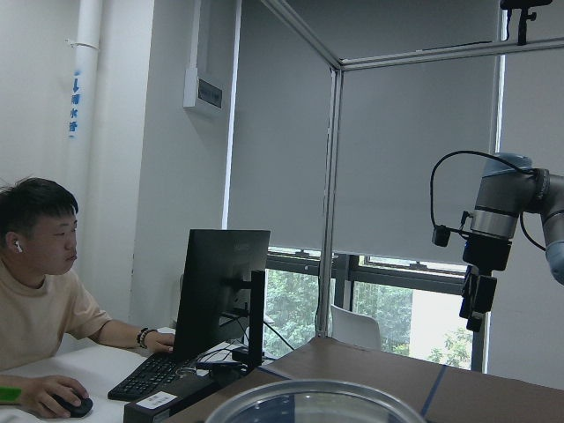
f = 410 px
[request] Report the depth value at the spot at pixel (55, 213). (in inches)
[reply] 42.1 in
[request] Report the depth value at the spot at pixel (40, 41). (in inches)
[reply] 92.0 in
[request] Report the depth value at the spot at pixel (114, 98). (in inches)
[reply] 90.6 in
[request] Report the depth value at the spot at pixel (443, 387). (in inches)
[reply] 39.8 in
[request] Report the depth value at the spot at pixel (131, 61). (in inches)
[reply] 89.0 in
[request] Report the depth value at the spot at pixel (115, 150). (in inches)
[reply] 89.8 in
